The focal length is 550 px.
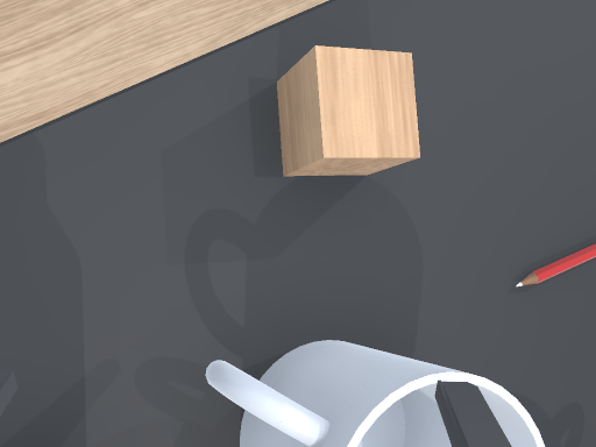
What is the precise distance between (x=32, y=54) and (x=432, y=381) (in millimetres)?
1147

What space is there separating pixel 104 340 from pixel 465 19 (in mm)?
252

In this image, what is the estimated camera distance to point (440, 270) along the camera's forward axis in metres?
0.293

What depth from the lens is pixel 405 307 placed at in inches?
11.15

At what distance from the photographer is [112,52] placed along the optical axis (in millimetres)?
1152

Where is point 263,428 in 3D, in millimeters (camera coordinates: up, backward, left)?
(-83, -222, 14)

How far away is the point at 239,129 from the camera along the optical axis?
10.13 inches

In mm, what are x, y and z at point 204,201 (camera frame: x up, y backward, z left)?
(10, -248, 42)

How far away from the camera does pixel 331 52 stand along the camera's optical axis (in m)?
0.227

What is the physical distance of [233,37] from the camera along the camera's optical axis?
125.7 cm

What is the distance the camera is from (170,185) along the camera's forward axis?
0.797 feet

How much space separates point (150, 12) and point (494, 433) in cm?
124.9

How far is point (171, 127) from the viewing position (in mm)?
245
